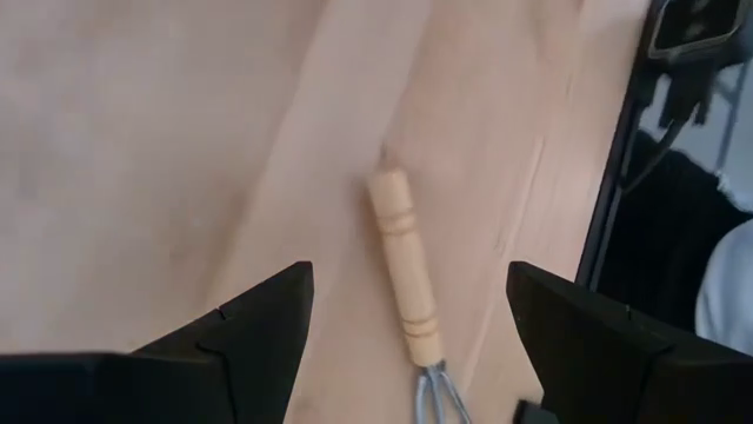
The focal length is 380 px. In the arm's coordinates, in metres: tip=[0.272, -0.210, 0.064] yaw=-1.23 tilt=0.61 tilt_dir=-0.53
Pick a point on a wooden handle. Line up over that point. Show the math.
Wooden handle: at (388, 183)
Where the gripper would land: (327, 261)
Gap right in the image ≈ 0.022 m
Gap up in the image ≈ 0.036 m
Image right, in the arm's axes = (cos(yaw), sin(yaw)) = (cos(-1.23), sin(-1.23)) = (0.334, -0.942)
Image up, in the arm's axes = (-sin(yaw), cos(yaw)) = (0.942, 0.334)
Move = gap right · image right + gap up · image up = 0.022 · (0.334, -0.942) + 0.036 · (0.942, 0.334) = (0.041, -0.009) m
New position = tip + move = (0.272, -0.210) + (0.041, -0.009) = (0.313, -0.219) m
Length of the move = √(0.041² + (-0.009)²) = 0.042 m
Lined up already (within 0.02 m)? 0.042 ≥ 0.02, so no
